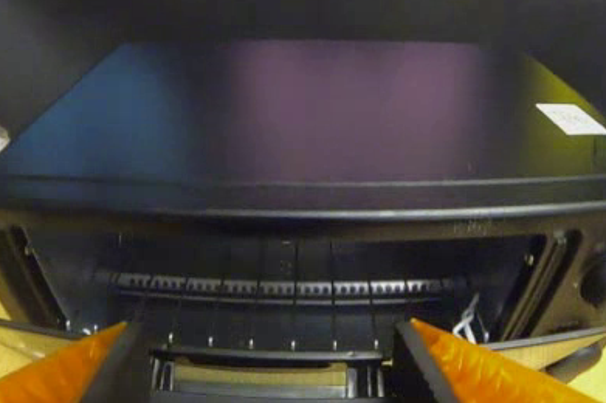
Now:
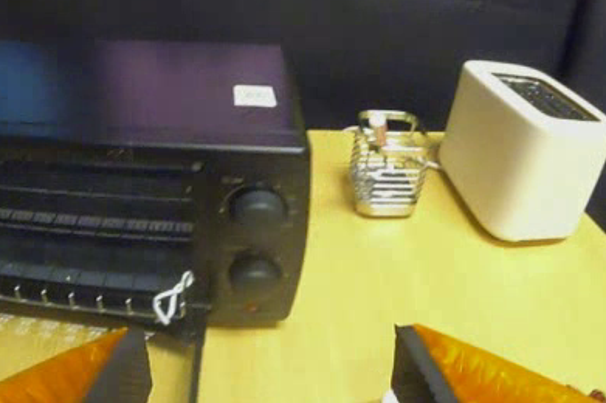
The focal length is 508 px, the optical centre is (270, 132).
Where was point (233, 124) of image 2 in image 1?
[590, 167]
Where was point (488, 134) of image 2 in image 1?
out of view
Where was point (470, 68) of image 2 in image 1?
out of view
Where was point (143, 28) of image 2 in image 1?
[287, 25]
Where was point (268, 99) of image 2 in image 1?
[592, 124]
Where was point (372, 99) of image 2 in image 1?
hidden
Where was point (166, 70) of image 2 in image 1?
[429, 81]
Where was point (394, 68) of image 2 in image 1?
[560, 67]
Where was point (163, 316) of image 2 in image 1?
out of view
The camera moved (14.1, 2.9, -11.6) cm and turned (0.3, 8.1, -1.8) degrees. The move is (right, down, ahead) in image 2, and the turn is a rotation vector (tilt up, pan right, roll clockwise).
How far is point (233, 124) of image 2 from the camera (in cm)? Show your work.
Same point in image 1: (590, 167)
Lens distortion: too large to triangulate
Depth by eye ≈ 33.0 cm
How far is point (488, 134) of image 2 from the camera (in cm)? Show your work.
Same point in image 1: out of view, so can't triangulate
Depth by eye ≈ 53.8 cm
